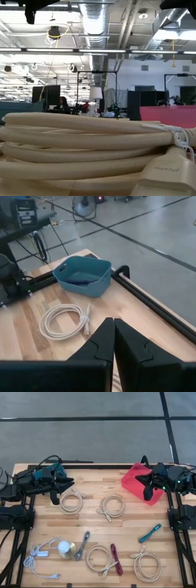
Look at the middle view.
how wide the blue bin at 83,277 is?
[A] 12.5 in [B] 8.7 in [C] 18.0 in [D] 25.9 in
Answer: [B]
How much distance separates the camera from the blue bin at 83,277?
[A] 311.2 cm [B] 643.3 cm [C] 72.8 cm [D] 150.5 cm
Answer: [C]
